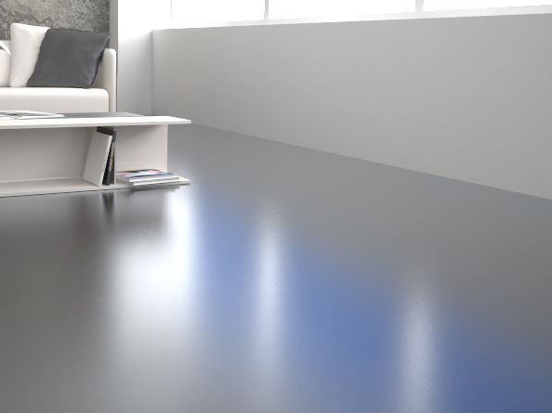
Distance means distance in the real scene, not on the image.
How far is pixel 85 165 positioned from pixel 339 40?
6.69ft

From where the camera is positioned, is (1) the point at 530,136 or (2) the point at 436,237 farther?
(1) the point at 530,136

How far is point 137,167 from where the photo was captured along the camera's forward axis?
422 centimetres

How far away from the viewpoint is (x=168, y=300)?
2.20 m

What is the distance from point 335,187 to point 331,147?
1.42 metres

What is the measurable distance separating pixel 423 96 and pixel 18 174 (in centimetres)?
222

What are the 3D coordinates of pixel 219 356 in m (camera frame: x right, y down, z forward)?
(-0.12, 0.32, 1.81)

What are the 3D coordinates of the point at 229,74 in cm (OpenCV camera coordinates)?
(-39, -109, 672)

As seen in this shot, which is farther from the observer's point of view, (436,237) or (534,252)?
(436,237)

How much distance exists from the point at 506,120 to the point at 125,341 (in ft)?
8.89

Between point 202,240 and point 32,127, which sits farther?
point 32,127

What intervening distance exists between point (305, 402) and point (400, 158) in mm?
3349

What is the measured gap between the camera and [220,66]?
685 cm

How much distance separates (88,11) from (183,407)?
7.19 meters

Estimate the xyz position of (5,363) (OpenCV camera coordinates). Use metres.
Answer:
(-0.56, 0.32, 1.75)

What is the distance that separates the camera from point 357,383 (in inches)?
66.3

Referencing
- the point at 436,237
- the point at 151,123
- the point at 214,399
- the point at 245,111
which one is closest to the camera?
the point at 214,399

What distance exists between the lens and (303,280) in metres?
2.41

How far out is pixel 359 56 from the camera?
16.7 ft

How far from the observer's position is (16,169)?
12.8 ft

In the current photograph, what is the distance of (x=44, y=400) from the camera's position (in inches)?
62.1

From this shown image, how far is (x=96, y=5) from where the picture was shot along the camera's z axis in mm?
8153

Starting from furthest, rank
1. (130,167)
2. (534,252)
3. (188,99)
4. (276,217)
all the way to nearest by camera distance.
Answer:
1. (188,99)
2. (130,167)
3. (276,217)
4. (534,252)
